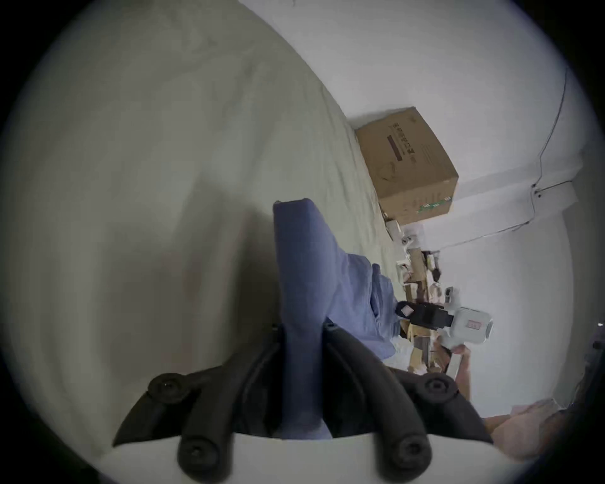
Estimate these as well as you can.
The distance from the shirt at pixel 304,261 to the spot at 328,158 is 30.9 cm.
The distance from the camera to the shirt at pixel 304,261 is 10.0 cm.
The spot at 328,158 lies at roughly 34.3 cm from the camera.
